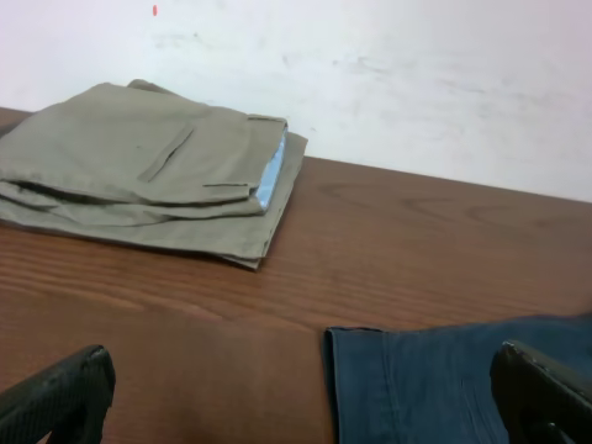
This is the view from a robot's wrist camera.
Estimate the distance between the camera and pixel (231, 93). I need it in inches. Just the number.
22.4

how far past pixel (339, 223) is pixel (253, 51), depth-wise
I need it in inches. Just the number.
2.9

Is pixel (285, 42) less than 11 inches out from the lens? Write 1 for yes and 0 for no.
0

